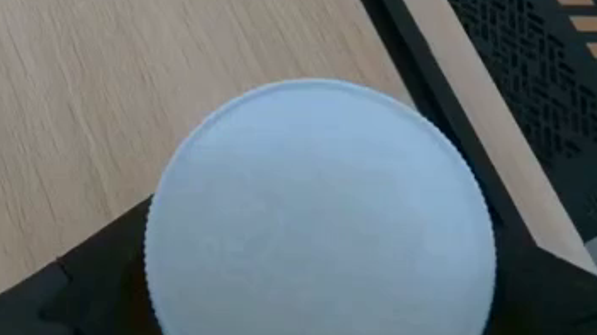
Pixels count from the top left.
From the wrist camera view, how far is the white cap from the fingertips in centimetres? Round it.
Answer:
4 centimeters
